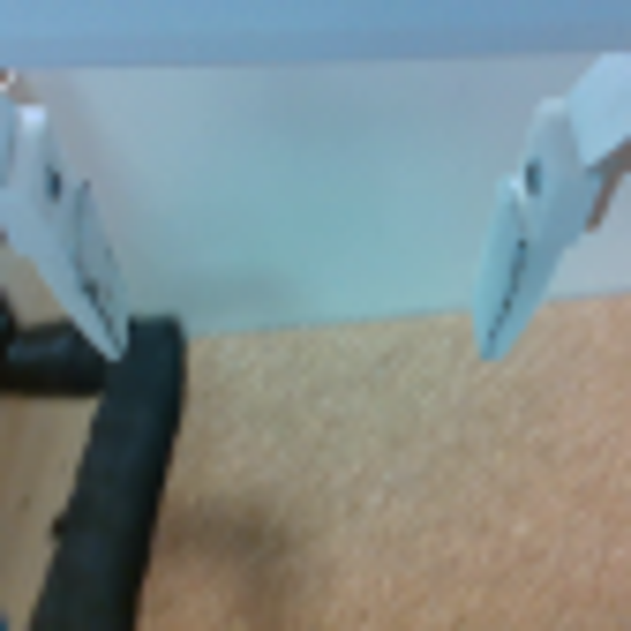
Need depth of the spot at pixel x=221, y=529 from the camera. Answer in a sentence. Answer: The depth of the spot at pixel x=221, y=529 is 16.6in.
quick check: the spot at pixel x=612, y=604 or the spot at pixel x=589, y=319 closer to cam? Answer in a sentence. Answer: Of the spot at pixel x=612, y=604 and the spot at pixel x=589, y=319, the camera is closer to the spot at pixel x=612, y=604.
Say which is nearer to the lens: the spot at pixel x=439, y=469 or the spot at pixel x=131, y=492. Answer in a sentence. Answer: Weighing the spot at pixel x=439, y=469 against the spot at pixel x=131, y=492 for camera distance, the nearer is the spot at pixel x=131, y=492.
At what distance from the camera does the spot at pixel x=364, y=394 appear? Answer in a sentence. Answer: Relative to the camera, the spot at pixel x=364, y=394 sits at a depth of 18.7in.
